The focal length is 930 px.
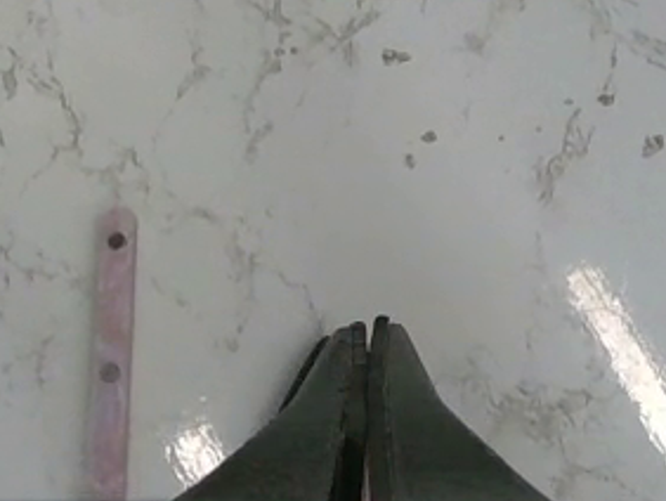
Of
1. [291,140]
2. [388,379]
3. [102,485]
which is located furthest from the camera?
[291,140]

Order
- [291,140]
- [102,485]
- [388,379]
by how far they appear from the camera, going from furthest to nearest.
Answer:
[291,140] > [102,485] > [388,379]

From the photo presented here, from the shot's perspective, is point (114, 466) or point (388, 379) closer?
point (388, 379)

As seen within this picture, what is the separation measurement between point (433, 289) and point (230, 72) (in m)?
0.111

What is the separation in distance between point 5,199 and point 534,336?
0.198 meters

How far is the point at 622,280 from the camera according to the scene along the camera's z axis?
34.1 cm

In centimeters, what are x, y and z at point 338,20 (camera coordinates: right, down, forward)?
(0.2, -8.8, 35.3)

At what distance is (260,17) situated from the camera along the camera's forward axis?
1.156ft

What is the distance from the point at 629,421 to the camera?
333 mm

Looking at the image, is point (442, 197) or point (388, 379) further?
point (442, 197)

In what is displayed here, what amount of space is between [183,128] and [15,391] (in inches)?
4.34

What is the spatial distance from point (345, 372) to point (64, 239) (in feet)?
0.782

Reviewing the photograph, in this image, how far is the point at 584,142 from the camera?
348 millimetres

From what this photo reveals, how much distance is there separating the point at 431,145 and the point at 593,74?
0.231 ft

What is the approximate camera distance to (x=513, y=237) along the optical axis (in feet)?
1.122

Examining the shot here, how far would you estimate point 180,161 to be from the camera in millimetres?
343

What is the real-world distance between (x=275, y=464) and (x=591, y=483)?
10.48 inches

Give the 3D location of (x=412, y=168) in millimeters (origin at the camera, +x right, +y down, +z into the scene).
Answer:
(30, -30, 345)

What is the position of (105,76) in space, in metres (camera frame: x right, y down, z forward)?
(-0.084, -0.065, 0.347)

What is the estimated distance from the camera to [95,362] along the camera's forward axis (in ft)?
1.078

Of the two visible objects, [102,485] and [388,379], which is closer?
[388,379]

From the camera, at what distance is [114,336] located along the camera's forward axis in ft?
1.084

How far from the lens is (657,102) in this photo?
0.352m
